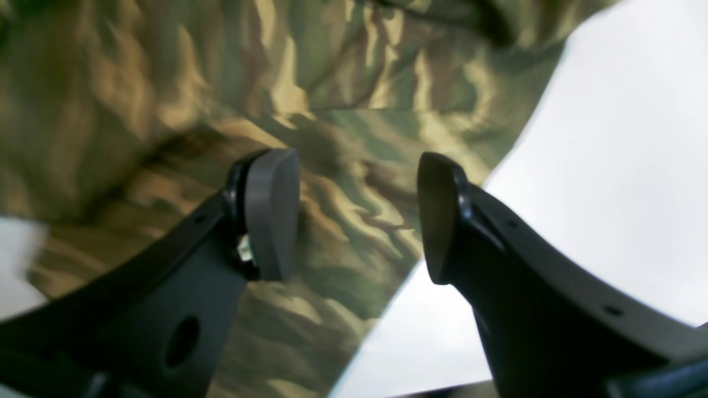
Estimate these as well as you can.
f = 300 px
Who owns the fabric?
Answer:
The photo doesn't show who owns it, so I can't tell.
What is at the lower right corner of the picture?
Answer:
A black gripper finger
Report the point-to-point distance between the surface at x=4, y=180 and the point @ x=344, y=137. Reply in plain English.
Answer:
I'd say 193 mm.
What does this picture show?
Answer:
Two black gripper fingers are held over a crumpled piece of camouflage-patterned fabric lying on a white surface.
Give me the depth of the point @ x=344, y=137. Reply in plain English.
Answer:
It's roughly 189 mm from the lens.
